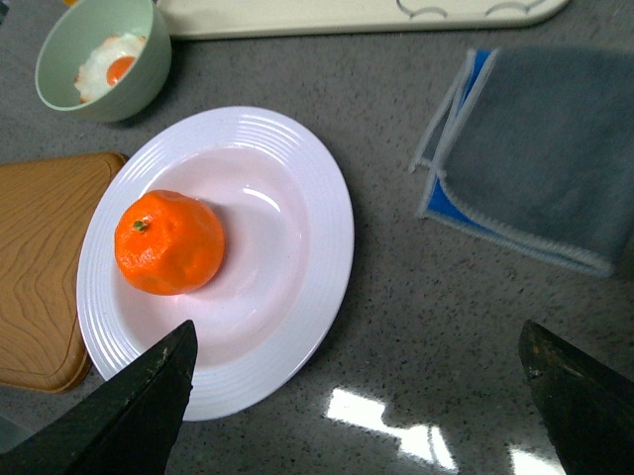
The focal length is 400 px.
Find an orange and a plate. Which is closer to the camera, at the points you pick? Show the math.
Orange: at (168, 235), depth ≈ 25.0 cm
Plate: at (271, 182), depth ≈ 29.6 cm
Compare the depths: 25.0 < 29.6
Closer: orange
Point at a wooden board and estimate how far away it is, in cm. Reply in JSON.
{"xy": [50, 198], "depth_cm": 37.5}
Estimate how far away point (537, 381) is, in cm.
9.3
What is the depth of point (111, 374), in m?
0.264
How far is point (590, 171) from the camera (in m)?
0.221
